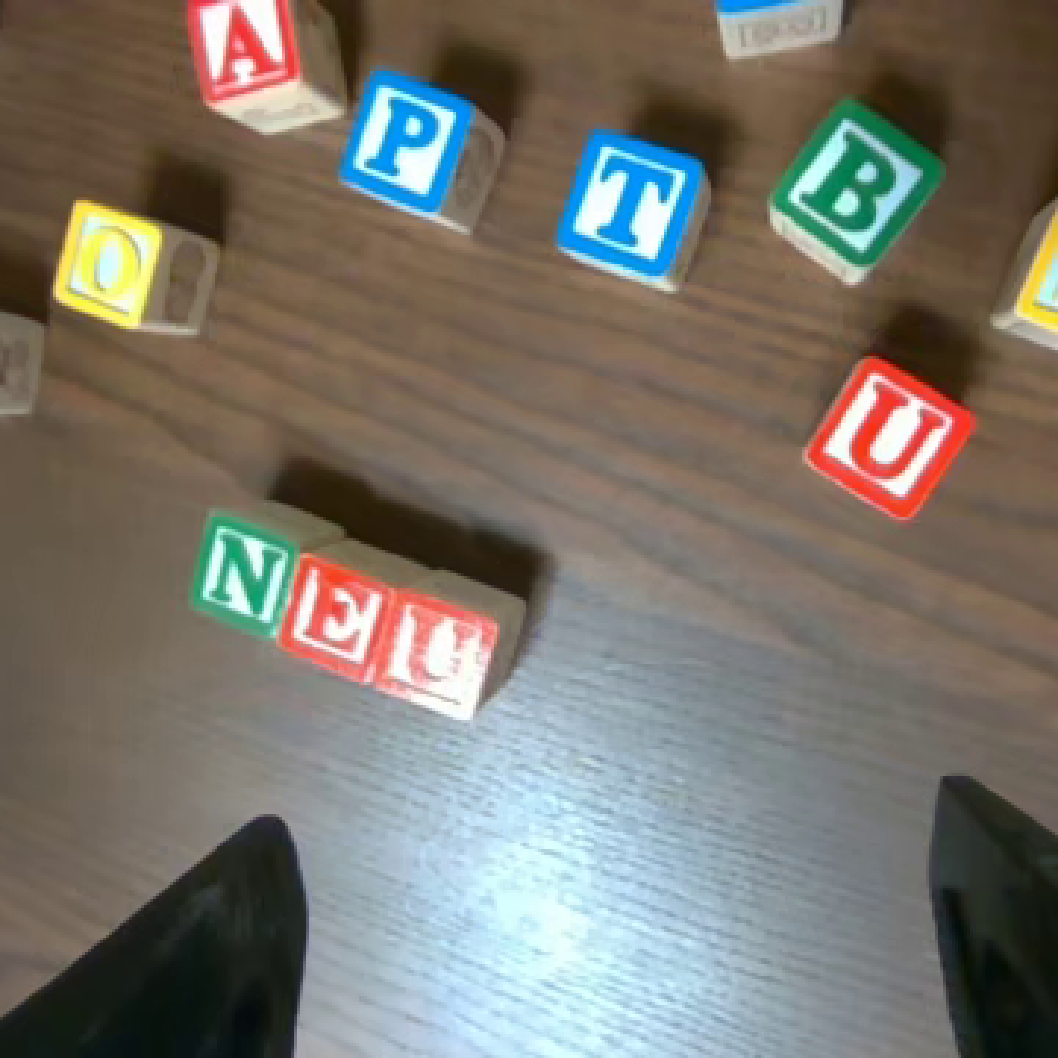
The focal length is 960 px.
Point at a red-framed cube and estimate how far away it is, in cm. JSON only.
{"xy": [891, 436], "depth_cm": 22.8}
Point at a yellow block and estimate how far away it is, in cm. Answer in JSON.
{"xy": [113, 239], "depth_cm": 26.7}
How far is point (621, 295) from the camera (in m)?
0.27
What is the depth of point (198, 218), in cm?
29.3
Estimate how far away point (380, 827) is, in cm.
30.4
